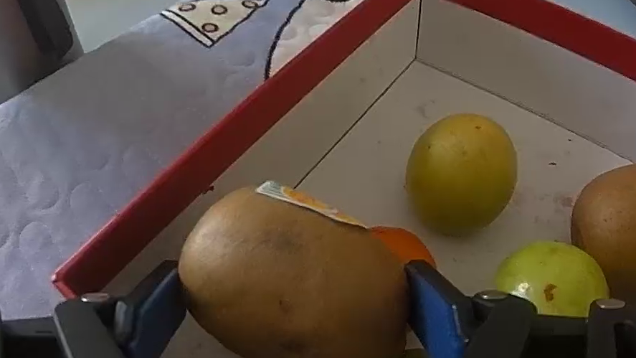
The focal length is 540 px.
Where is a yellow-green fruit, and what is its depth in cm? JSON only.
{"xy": [463, 164], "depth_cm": 19.2}
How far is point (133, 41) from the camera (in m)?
0.302
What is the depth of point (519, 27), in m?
0.235
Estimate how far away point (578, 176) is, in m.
0.228
